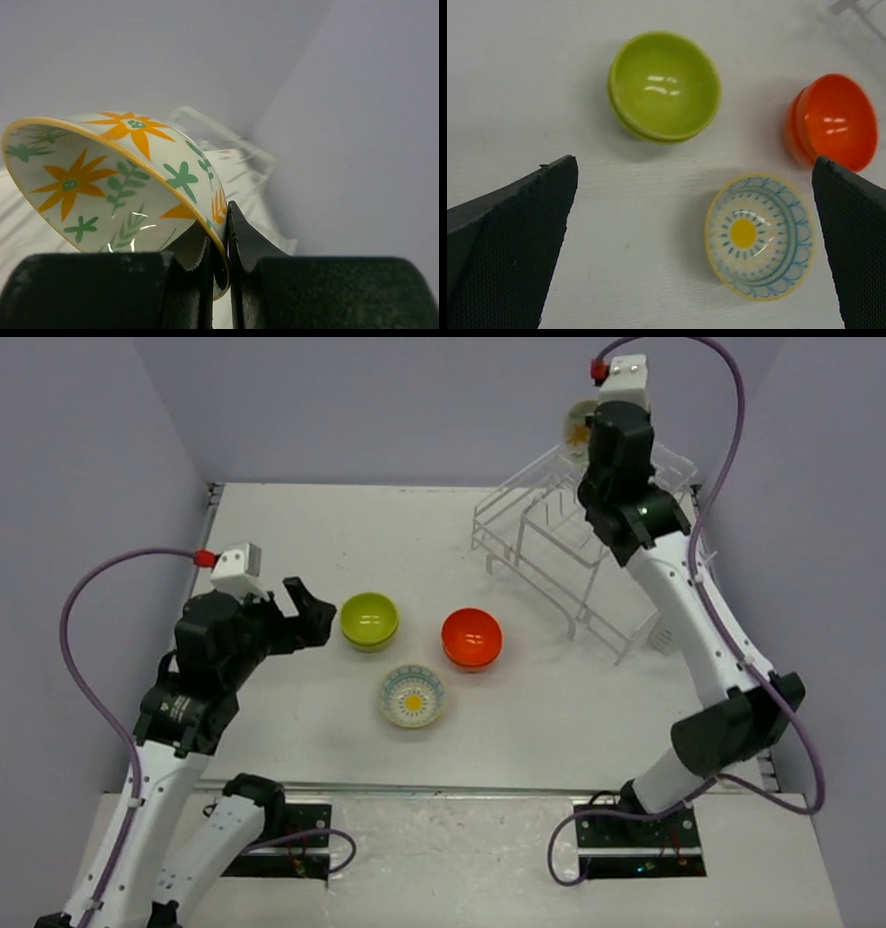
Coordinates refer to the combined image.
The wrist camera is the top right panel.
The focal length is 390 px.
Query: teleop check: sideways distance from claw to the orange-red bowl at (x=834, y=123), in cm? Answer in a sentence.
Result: The off-center distance of the orange-red bowl at (x=834, y=123) from the gripper centerline is 16 cm right.
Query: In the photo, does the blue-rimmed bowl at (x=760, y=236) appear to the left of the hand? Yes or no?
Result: No
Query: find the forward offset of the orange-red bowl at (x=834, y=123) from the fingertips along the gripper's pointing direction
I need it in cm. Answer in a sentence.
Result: The approach depth from the fingertips to the orange-red bowl at (x=834, y=123) is about 23 cm.
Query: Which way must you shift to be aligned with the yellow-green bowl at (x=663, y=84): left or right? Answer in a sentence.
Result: The lateral correction needed for the yellow-green bowl at (x=663, y=84) is to the left.
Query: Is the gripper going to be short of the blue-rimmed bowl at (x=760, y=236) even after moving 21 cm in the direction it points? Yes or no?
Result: No
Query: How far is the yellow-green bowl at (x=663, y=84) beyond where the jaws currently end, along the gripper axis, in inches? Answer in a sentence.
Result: Only counting the approach direction, the yellow-green bowl at (x=663, y=84) is forward of the fingertip plane by 9 in.
